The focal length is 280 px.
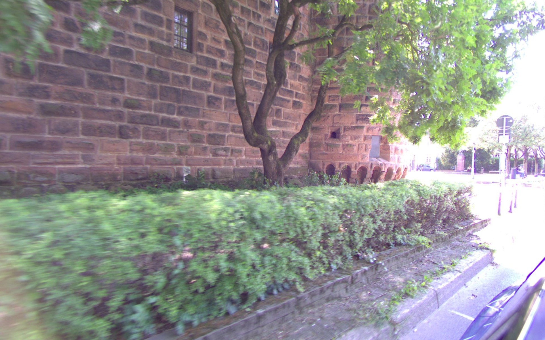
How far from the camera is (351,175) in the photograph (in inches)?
494

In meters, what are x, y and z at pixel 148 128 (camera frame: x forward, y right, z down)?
(8.20, -3.51, -1.07)

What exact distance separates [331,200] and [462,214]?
3706mm

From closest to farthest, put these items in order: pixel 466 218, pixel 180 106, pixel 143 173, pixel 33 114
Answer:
pixel 466 218, pixel 33 114, pixel 143 173, pixel 180 106

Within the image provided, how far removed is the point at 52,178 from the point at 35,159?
1.76 feet

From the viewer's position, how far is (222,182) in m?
9.73

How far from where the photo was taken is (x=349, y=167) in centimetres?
1287

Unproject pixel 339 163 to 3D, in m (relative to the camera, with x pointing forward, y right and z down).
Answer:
(12.51, 3.13, -0.16)

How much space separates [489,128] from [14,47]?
33.8 metres

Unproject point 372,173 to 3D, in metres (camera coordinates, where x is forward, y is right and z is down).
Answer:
(13.03, 4.80, 0.31)

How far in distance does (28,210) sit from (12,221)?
415mm

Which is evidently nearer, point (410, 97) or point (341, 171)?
point (410, 97)

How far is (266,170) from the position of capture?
8.77 meters

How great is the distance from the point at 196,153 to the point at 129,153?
199 centimetres

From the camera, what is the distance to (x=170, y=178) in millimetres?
8643

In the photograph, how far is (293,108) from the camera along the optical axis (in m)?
12.0

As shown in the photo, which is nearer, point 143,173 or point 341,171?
point 143,173

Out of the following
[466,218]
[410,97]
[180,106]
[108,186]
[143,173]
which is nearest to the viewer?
[410,97]

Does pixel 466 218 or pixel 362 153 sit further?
pixel 362 153

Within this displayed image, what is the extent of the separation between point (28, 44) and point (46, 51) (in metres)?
0.11

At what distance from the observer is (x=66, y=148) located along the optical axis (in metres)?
6.92

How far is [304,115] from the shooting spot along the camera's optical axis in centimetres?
1243

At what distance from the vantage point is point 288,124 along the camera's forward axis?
11856 millimetres
